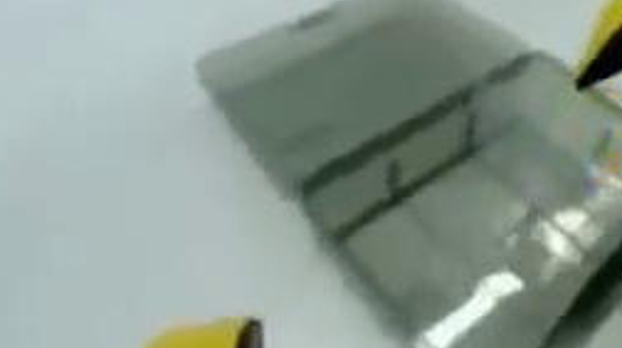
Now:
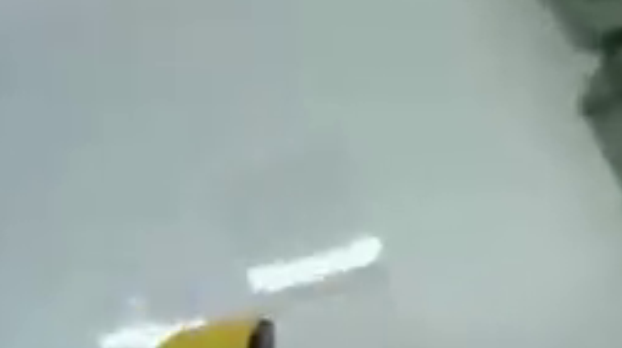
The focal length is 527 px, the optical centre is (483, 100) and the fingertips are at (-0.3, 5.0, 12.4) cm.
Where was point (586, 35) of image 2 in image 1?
[290, 184]
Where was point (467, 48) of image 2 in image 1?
[210, 220]
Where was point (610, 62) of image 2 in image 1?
[310, 207]
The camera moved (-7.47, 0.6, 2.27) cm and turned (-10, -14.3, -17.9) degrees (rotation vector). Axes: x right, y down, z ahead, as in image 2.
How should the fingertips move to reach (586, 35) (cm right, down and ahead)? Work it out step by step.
In image 1: (290, 184)
Lens distortion: too large to triangulate
Depth ~ 21.9 cm
Right of the camera = (x - centre x) * depth / focal length = (586 - 483) * 21.9 / 527 = 4.3 cm
Down from the camera = (y - centre y) * depth / focal length = (35 - 100) * 21.9 / 527 = -2.7 cm
Offset = (right, down, depth) - fingertips = (4.3, -2.7, 21.9) - (-0.3, 5.0, 12.4) = (4.6, -7.7, 9.5) cm
Is that point where the fingertips would close? no
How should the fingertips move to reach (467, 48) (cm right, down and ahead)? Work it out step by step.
In image 1: (210, 220)
Lens distortion: too large to triangulate
Depth ~ 25.0 cm
Right of the camera = (x - centre x) * depth / focal length = (467 - 483) * 25.0 / 527 = -0.8 cm
Down from the camera = (y - centre y) * depth / focal length = (48 - 100) * 25.0 / 527 = -2.5 cm
Offset = (right, down, depth) - fingertips = (-0.8, -2.5, 25.0) - (-0.3, 5.0, 12.4) = (-0.5, -7.5, 12.6) cm
Is that point where the fingertips would close? no
